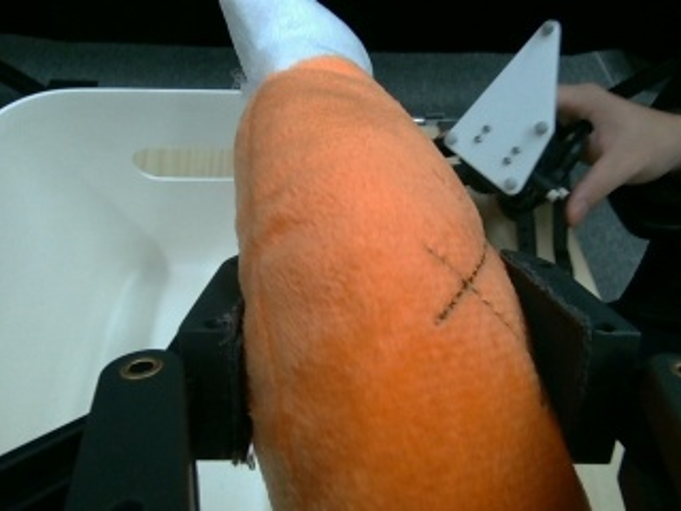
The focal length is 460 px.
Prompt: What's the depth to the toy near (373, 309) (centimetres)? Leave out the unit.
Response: 6.7

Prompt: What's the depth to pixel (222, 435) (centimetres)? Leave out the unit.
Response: 7.2

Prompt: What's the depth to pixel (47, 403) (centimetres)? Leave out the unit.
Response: 26.0

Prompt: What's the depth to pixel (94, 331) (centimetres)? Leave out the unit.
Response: 29.6

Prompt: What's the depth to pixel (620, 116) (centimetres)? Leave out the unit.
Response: 30.3

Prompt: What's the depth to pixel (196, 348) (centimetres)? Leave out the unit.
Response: 7.0

